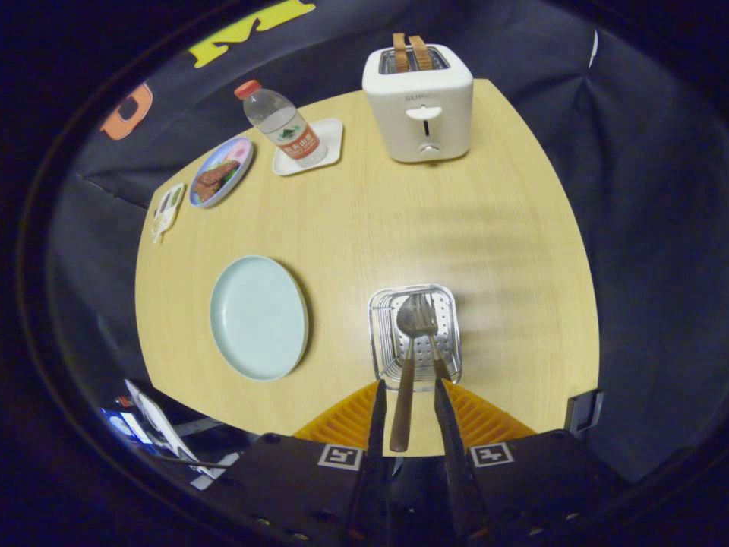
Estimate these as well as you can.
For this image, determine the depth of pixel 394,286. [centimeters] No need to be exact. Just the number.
31
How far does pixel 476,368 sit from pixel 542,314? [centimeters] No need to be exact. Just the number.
11
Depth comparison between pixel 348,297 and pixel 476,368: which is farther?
pixel 348,297
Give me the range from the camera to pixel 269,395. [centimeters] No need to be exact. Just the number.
34
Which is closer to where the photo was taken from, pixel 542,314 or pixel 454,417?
pixel 454,417
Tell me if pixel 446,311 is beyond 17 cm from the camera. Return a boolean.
True
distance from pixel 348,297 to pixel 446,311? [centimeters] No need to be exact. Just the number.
13
